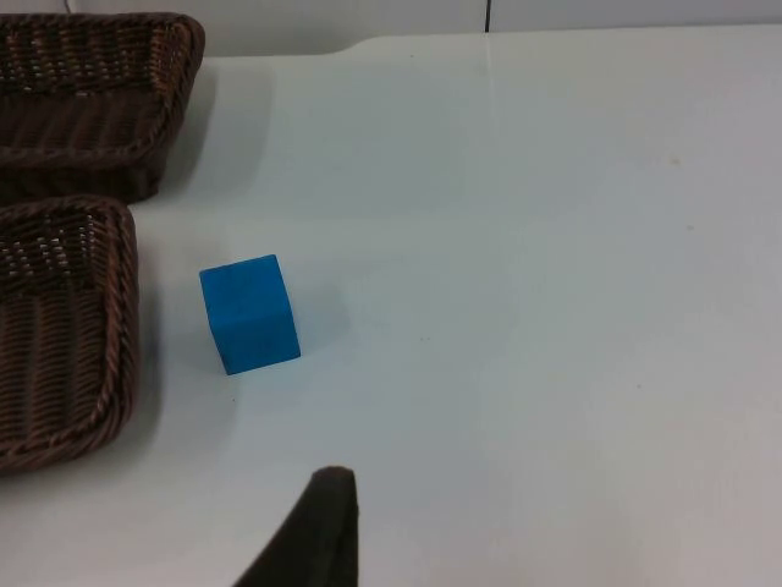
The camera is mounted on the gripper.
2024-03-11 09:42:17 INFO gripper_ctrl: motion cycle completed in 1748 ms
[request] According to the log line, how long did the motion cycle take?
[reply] The motion cycle took 1748 ms.
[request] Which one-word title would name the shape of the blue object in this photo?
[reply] Cube
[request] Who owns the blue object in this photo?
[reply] Can't tell from the photo
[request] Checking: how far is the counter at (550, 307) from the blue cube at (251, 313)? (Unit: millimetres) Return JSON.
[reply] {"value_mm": 199}
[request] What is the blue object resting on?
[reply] A white, flat surface
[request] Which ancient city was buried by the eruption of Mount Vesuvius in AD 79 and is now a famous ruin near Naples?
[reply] Pompeii
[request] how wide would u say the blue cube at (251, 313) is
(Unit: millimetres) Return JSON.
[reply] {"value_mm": 48}
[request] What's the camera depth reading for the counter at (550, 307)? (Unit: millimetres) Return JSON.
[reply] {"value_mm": 501}
